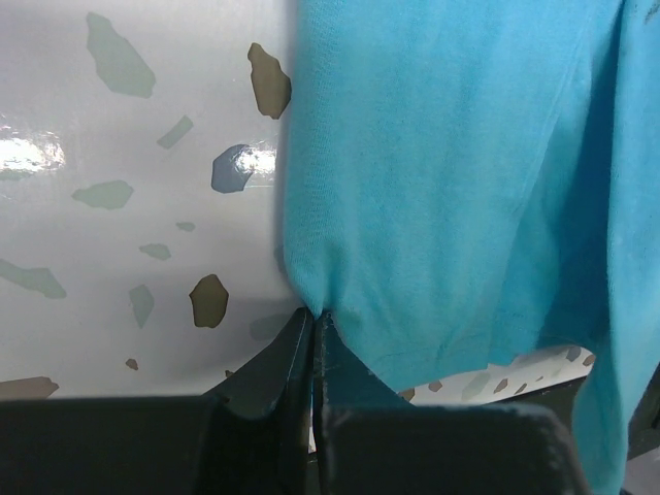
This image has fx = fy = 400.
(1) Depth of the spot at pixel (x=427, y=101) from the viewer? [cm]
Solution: The depth is 13.0 centimeters.
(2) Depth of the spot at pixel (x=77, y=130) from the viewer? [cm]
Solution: The depth is 9.7 centimeters.
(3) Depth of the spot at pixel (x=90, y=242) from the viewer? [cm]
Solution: The depth is 11.0 centimeters.
